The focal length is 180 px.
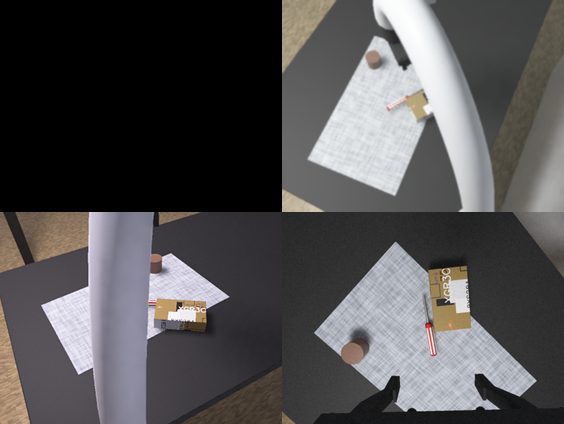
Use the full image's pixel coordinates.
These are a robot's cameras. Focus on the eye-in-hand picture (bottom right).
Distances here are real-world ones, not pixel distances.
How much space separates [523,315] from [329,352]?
42.8 cm

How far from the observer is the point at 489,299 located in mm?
374

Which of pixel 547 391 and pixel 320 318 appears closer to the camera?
pixel 320 318

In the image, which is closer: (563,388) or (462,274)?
(462,274)

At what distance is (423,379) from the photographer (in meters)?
0.396

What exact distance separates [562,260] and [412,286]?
0.640 metres

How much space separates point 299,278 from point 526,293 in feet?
1.557

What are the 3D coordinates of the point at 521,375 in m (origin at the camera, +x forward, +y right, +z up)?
(0.396, 0.222, -0.130)

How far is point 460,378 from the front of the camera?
15.60 inches

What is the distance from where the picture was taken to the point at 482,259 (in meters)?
0.363

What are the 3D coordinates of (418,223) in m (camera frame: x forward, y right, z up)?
(0.353, -0.010, 0.189)

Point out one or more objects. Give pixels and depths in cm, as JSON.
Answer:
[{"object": "screwdriver", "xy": [429, 332], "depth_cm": 36.7}, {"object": "cylinder", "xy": [355, 351], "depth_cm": 34.5}, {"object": "box", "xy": [450, 298], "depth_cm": 34.0}]

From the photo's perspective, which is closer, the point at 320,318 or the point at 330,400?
the point at 320,318

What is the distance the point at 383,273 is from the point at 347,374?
0.235m

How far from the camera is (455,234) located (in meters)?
0.356

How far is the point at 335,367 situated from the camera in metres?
0.392

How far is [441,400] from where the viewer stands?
40.3 centimetres

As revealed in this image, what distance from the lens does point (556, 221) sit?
0.566m
